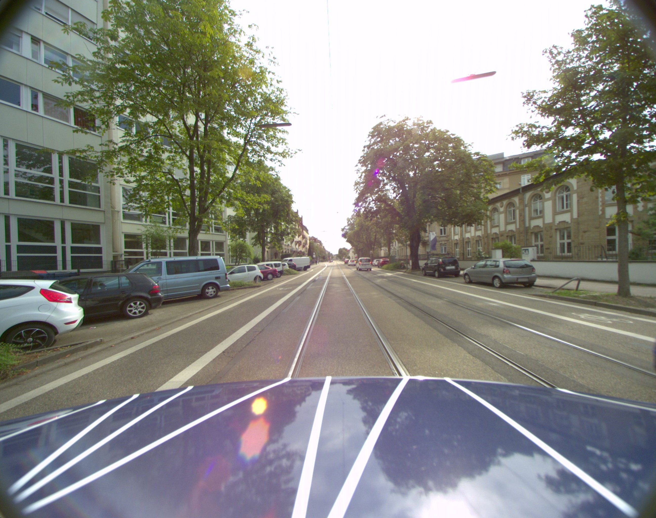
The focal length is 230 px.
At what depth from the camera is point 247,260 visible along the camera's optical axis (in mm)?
36399

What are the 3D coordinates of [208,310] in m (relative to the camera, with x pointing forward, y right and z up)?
(8.32, -4.36, -1.78)

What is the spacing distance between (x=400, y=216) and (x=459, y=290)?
16678 mm

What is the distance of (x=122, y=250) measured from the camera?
1796cm

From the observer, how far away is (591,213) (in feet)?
55.5

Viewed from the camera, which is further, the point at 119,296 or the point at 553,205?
the point at 553,205

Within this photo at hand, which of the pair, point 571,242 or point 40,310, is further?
point 571,242

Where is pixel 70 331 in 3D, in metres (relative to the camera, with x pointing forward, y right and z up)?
(4.72, -5.30, -1.44)

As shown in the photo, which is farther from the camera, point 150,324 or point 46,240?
point 46,240

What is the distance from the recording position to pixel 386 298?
9.59m

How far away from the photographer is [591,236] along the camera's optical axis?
16.9 metres

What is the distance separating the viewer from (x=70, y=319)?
15.7ft

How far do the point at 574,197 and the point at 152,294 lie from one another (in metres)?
27.6

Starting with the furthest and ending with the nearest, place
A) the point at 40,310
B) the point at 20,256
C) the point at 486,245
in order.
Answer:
the point at 486,245, the point at 20,256, the point at 40,310

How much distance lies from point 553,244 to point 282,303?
23.8 m

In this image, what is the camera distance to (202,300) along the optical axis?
10.8m

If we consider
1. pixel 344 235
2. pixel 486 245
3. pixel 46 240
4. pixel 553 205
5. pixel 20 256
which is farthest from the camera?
pixel 344 235

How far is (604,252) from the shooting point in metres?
16.7

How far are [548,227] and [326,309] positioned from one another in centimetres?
2363

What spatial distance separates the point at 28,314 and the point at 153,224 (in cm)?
1899

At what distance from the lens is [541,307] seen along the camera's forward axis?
737 centimetres

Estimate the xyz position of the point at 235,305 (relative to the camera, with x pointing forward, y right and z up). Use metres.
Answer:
(9.41, -3.85, -1.78)

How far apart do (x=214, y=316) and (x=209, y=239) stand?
70.7ft
